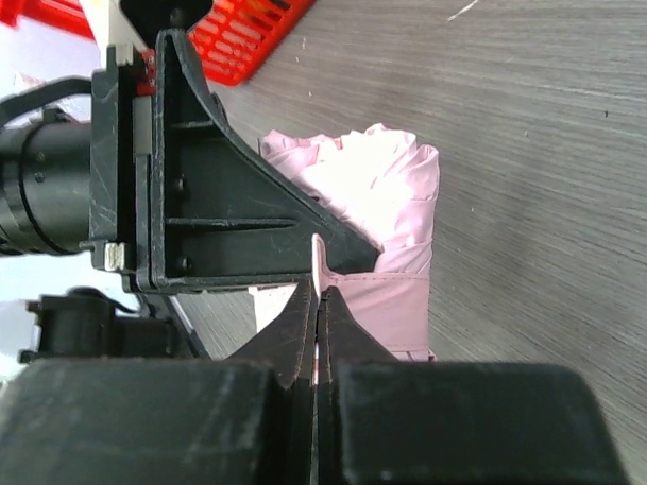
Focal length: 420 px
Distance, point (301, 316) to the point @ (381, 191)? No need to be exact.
distance from point (301, 316) to the point @ (381, 191) is roughly 3 inches
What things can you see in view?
Pink folded cloth, red plastic basket, black robot arm, grey wood-grain surface
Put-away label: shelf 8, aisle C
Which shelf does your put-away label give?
Shelf 8
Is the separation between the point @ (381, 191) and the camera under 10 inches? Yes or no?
Yes.
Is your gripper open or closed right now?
My gripper is closed, with its fingertips together.
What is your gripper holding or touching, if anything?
My gripper is pinching the edge of a pink folded cloth.
